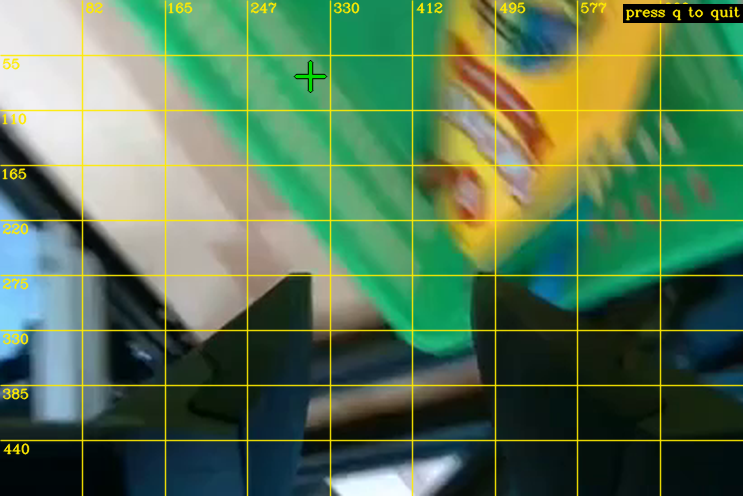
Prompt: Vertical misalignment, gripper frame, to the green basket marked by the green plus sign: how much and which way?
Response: Should be 3cm up.

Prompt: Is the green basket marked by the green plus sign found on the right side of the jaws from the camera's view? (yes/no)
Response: no

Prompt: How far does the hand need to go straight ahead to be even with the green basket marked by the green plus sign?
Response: 9cm along the approach axis.

